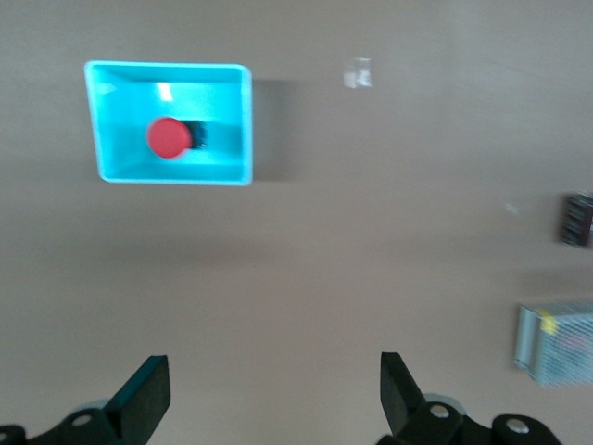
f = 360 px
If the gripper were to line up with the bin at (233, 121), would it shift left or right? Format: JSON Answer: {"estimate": "left"}
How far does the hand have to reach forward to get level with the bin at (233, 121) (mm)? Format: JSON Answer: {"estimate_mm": 251}
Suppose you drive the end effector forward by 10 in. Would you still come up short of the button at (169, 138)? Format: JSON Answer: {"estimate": false}
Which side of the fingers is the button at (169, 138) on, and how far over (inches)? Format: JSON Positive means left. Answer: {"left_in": 4.3}
